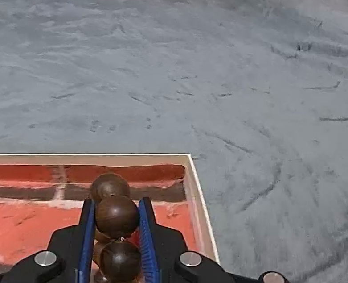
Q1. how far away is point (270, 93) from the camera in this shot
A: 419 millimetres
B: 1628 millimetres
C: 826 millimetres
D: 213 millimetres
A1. A

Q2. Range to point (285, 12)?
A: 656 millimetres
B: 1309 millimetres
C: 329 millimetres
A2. A

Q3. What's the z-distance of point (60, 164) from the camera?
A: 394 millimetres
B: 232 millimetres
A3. B

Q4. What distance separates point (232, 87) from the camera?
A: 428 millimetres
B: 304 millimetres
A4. A

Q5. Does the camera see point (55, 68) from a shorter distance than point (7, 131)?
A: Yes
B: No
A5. B

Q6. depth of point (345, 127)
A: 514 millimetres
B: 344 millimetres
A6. B

